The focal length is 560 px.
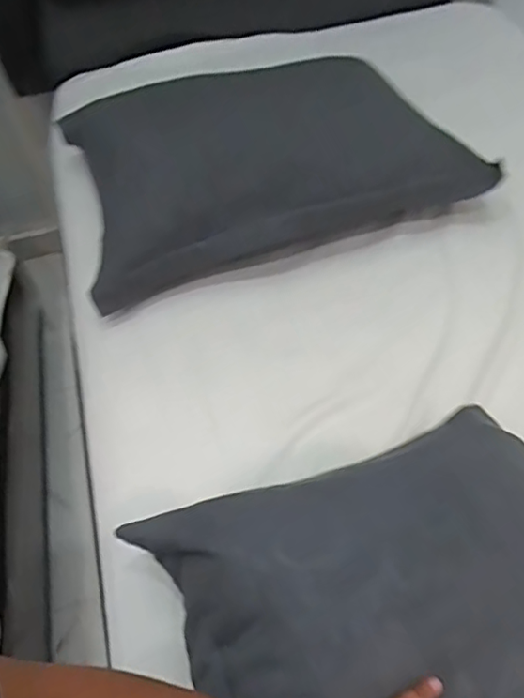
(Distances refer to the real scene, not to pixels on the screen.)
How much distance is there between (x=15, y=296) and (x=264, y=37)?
2.853ft

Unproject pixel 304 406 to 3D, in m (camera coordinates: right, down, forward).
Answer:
(0.060, 0.082, 0.794)

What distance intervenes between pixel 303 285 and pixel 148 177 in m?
0.310

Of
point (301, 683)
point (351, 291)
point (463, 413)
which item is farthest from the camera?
point (351, 291)

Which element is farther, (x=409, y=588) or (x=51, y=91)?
(x=51, y=91)

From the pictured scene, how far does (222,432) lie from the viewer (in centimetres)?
77.9

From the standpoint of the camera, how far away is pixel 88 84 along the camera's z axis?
143.0 centimetres

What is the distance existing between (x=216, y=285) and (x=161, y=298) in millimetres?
92

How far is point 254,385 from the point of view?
79.6 centimetres

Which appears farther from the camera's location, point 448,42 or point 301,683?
point 448,42

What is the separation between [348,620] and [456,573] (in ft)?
0.353

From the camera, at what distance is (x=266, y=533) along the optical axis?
569 millimetres

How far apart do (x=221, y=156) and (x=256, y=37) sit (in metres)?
0.546

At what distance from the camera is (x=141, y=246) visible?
2.980 feet

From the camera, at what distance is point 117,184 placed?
93.1 centimetres

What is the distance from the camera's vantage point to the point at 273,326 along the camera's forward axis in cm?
86.0

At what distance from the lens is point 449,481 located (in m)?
0.582

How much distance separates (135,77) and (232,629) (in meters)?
1.304

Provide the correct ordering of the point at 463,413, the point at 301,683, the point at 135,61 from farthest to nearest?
the point at 135,61 → the point at 463,413 → the point at 301,683

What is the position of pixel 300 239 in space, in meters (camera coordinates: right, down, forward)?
(0.067, -0.188, 0.967)

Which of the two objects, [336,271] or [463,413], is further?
[336,271]

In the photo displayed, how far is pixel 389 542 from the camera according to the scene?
0.538 m

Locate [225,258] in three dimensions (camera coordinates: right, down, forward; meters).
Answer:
(-0.060, -0.151, 0.937)
